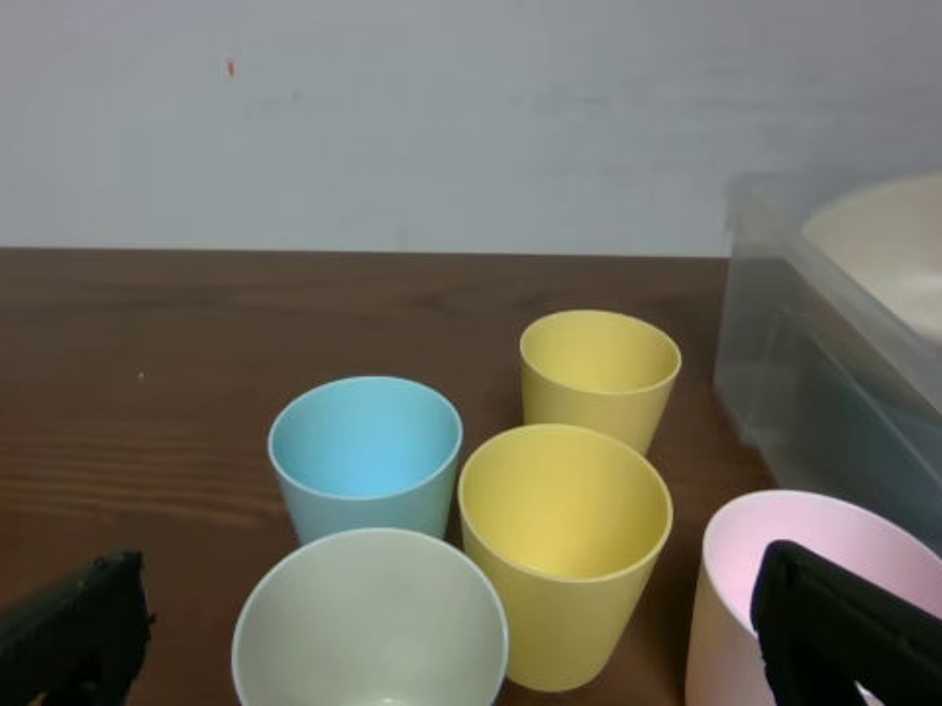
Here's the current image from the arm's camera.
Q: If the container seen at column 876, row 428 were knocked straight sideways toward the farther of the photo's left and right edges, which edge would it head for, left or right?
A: left
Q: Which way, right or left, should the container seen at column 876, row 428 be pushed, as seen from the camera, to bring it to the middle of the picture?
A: left
